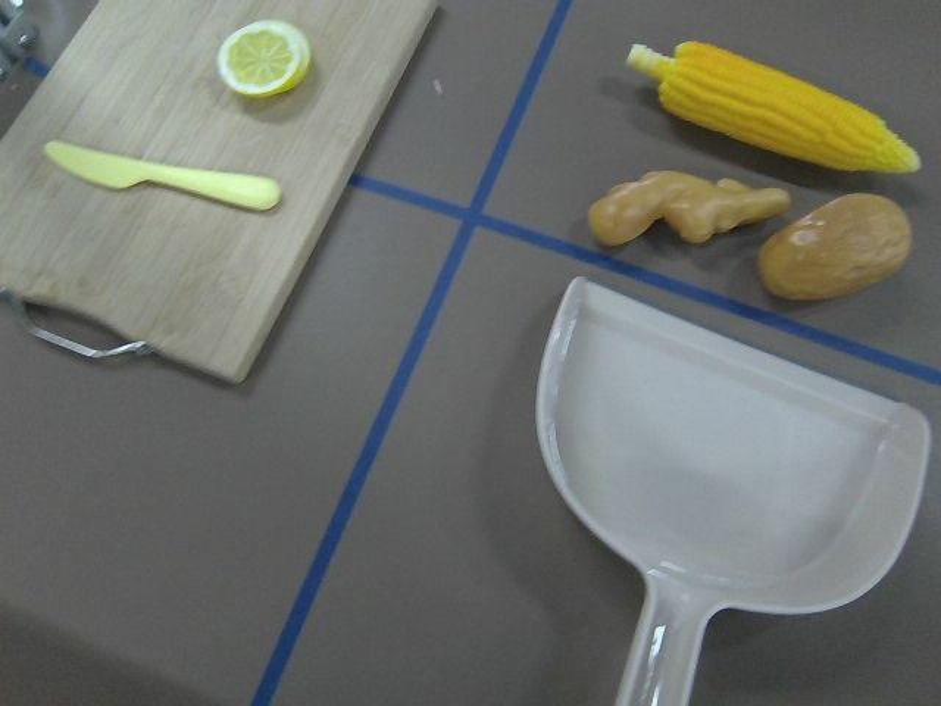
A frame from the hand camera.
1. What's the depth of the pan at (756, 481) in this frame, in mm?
423
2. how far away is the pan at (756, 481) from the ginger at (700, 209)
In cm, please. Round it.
18
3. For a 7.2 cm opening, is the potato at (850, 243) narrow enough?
yep
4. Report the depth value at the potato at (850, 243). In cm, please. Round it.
41
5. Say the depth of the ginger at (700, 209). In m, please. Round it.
0.45
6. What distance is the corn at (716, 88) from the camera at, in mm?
462
